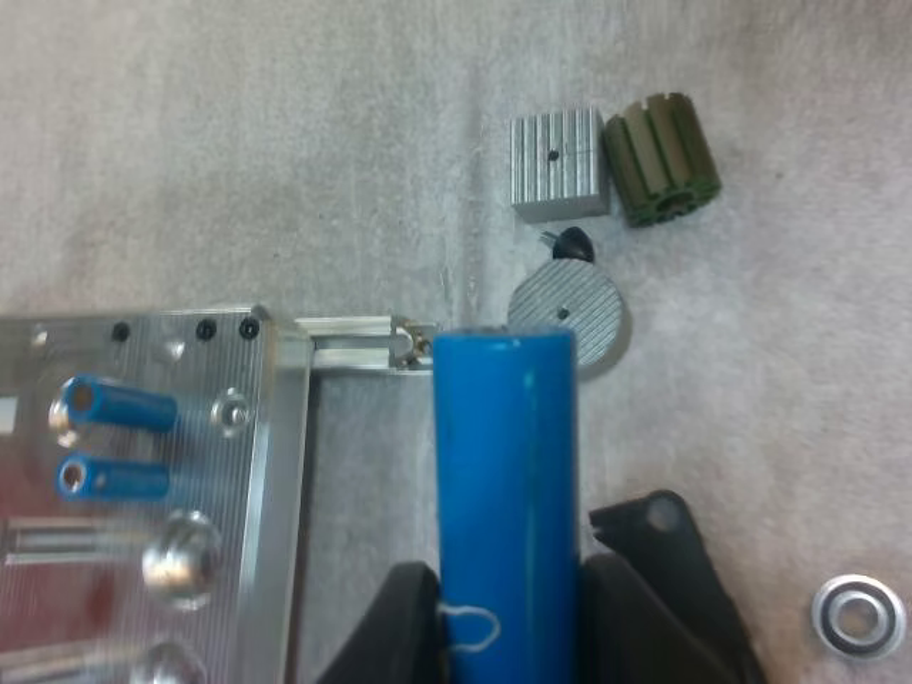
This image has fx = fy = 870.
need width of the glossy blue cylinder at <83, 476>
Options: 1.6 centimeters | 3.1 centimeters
1.6 centimeters
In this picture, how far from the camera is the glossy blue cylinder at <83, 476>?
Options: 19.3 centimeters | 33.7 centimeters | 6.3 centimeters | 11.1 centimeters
33.7 centimeters
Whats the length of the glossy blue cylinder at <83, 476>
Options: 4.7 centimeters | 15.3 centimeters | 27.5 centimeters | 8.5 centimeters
4.7 centimeters
